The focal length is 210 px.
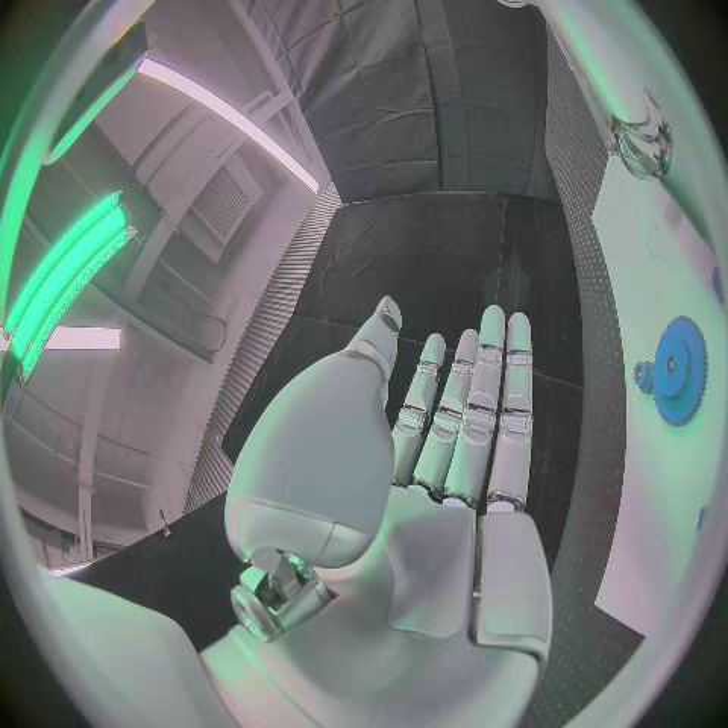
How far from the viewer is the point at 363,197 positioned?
1274mm

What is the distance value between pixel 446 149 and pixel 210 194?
1.923 m

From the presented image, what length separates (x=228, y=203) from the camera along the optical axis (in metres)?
1.471

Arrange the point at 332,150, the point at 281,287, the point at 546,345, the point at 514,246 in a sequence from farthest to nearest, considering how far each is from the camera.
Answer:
the point at 281,287
the point at 332,150
the point at 514,246
the point at 546,345

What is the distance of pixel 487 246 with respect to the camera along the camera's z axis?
796 mm

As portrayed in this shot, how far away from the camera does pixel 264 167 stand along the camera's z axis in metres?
1.616

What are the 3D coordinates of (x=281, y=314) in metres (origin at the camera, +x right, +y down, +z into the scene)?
(-0.570, -0.264, 1.275)

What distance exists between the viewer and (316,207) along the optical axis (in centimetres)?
163.5

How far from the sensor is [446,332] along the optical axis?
0.751 meters

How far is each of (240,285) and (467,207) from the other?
1812mm

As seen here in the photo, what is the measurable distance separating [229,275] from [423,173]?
1704 mm

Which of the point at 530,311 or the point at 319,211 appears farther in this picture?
the point at 319,211

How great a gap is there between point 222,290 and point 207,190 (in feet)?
2.545

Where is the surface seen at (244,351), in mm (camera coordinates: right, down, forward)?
(-902, -82, 1360)

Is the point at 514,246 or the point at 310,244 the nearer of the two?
the point at 514,246

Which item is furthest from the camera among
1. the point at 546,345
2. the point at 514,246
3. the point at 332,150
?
the point at 332,150

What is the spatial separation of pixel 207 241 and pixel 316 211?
1051mm

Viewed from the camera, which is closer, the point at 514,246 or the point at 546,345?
the point at 546,345

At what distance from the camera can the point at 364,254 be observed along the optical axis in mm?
1108

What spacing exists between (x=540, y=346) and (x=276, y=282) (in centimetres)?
164.6

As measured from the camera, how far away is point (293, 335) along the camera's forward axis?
1127 millimetres

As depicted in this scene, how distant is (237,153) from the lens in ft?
4.428

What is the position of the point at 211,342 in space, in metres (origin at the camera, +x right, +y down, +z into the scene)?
(-1.364, -0.160, 1.501)
